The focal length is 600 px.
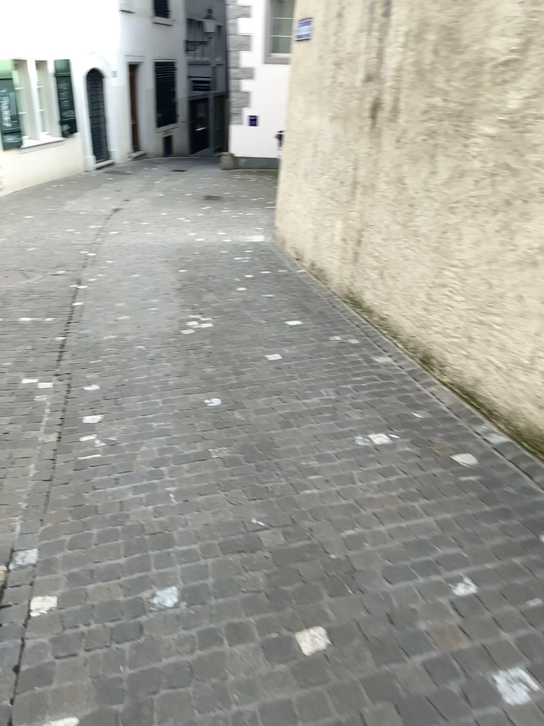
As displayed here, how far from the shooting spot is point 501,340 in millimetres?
3135

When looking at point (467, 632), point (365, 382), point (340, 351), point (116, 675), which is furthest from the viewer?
point (340, 351)

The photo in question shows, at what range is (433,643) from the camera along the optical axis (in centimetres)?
184

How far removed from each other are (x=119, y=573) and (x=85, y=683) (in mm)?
481

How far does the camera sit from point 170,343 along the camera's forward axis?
184 inches

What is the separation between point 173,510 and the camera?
2.56 m

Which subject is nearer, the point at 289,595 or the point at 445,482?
the point at 289,595

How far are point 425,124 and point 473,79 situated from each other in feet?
2.11

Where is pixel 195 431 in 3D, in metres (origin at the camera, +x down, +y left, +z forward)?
(0.42, 0.41, 3.29)

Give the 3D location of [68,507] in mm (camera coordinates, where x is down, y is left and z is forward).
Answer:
(660, 879, 2605)

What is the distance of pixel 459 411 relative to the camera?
3.47 metres

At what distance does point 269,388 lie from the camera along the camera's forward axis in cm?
383

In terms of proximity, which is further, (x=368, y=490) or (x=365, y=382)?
(x=365, y=382)

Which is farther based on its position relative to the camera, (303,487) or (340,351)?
(340,351)

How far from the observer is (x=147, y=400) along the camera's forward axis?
146 inches

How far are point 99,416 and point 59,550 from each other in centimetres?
124

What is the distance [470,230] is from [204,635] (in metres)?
2.60

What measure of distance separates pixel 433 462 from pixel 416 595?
0.97 metres

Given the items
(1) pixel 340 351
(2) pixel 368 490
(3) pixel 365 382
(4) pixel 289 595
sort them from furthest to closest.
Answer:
(1) pixel 340 351, (3) pixel 365 382, (2) pixel 368 490, (4) pixel 289 595

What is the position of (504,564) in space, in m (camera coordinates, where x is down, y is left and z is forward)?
(0.76, -0.85, 2.19)

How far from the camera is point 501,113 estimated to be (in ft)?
10.2

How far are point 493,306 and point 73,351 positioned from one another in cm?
300

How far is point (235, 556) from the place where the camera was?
7.43 ft
